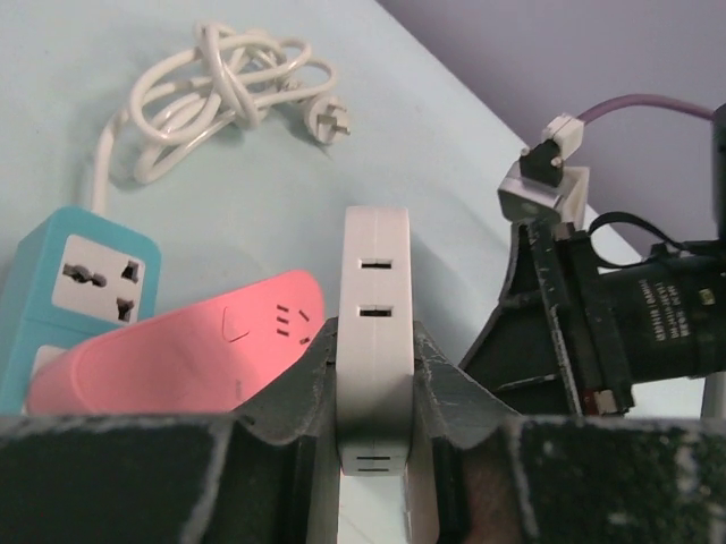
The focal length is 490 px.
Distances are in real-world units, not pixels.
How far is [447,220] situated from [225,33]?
21.2 cm

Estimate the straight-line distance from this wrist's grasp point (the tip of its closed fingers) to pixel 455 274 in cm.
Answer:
23.0

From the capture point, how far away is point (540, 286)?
21.8 centimetres

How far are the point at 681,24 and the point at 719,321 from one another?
1.217ft

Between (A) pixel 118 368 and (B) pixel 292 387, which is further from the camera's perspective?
(A) pixel 118 368

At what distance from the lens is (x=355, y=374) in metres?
0.102

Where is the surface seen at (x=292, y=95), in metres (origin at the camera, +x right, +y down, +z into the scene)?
(-0.050, -0.125, 0.347)

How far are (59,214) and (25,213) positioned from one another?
64 millimetres

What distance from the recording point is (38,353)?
176mm

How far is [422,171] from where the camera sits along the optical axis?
1.369 feet

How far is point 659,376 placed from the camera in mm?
218

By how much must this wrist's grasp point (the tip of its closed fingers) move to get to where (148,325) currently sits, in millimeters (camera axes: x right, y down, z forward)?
(-83, 0, 30)

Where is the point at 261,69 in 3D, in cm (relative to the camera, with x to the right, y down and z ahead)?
(-7.3, -14.8, 35.8)

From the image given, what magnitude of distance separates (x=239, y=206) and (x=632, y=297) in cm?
22.8

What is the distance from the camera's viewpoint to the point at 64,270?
196mm

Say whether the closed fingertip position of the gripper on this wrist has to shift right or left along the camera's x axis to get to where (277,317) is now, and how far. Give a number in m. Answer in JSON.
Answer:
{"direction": "left", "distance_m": 0.045}

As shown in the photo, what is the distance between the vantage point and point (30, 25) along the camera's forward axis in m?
0.312

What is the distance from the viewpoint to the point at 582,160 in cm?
54.4

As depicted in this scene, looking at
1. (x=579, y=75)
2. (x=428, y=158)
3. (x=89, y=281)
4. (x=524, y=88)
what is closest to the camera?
(x=89, y=281)

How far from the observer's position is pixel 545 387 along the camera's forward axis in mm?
208

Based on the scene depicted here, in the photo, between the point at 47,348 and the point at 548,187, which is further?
the point at 548,187

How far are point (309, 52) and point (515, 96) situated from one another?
11.79 inches

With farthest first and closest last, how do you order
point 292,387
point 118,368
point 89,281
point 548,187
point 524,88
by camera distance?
point 524,88 > point 548,187 > point 89,281 > point 118,368 > point 292,387

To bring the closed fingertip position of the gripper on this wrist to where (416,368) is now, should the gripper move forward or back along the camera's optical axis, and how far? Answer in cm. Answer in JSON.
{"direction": "back", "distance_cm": 4.6}

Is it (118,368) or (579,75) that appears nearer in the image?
(118,368)

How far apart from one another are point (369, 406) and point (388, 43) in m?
0.492

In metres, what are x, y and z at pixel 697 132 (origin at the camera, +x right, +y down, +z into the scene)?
(0.337, -0.141, 0.472)
